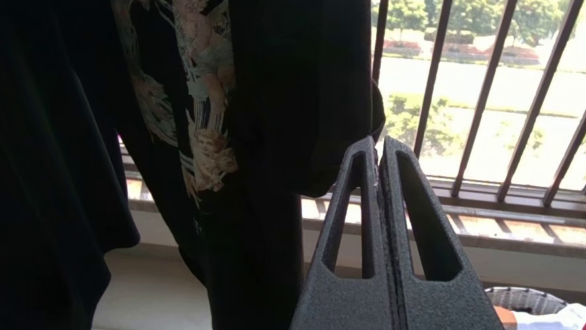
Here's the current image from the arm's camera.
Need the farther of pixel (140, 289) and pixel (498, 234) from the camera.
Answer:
pixel (140, 289)
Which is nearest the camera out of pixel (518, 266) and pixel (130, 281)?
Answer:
pixel (518, 266)
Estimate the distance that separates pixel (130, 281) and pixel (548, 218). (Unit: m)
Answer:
1.296 metres
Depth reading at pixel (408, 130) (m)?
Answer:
1.196 metres
